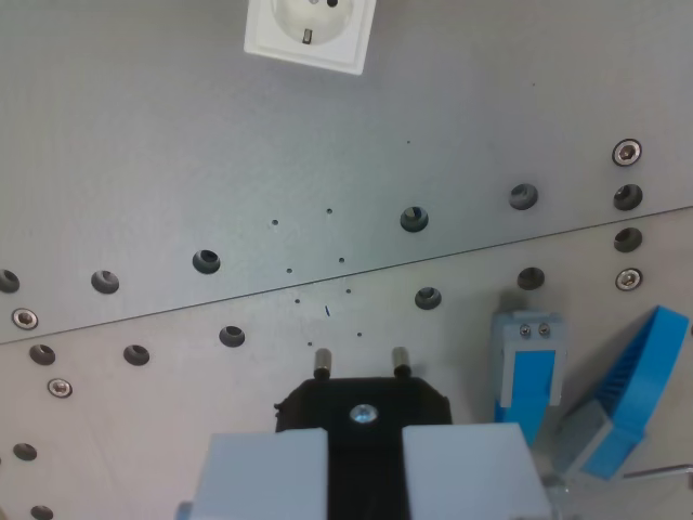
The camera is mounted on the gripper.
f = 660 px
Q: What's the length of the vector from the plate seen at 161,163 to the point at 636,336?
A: ~34.2cm
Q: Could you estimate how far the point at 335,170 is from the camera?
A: Around 40.7cm.
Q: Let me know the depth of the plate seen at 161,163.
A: It's 40.3cm away.
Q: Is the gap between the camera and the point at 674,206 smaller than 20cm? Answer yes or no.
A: no
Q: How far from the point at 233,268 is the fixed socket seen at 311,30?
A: Looks like 16.8cm.
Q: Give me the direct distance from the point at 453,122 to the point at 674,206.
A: They're about 15.5cm apart.
